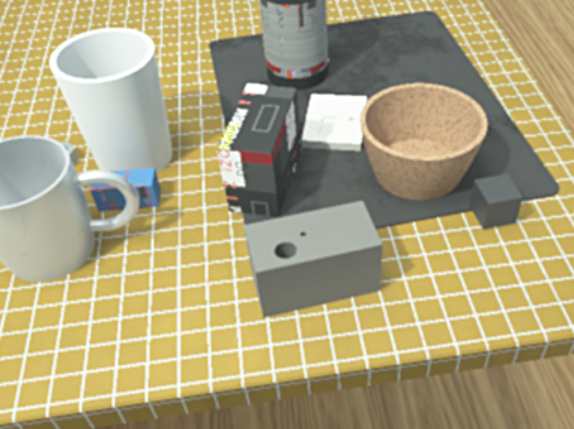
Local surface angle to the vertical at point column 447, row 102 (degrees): 11
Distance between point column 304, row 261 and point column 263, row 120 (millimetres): 142
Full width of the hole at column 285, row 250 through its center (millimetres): 16
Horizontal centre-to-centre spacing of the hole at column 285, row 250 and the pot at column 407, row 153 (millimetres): 179
